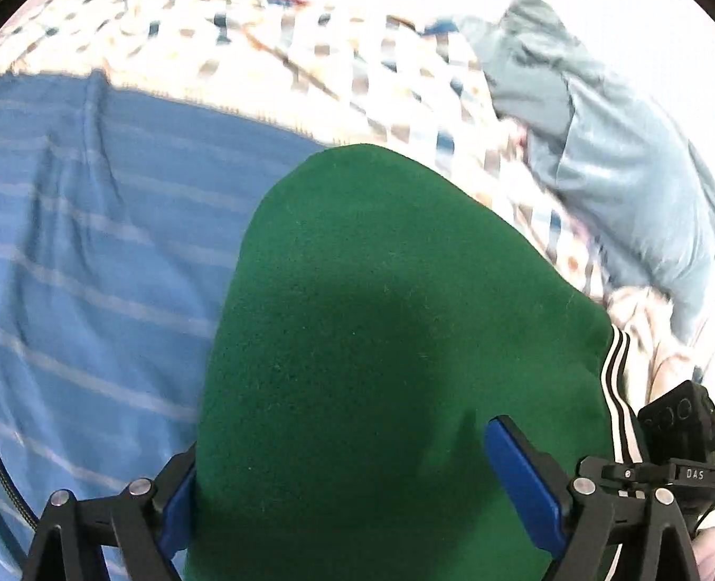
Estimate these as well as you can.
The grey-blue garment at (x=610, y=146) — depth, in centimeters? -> 37.8 centimeters
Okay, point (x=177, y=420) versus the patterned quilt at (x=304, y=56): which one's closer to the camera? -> Point (x=177, y=420)
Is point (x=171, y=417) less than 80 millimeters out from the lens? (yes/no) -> No
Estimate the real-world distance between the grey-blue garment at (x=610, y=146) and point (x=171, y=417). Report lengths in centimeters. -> 67.5 centimeters
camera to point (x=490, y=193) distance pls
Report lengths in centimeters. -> 43.4 centimeters
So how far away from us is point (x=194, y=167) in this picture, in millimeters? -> 263 millimeters
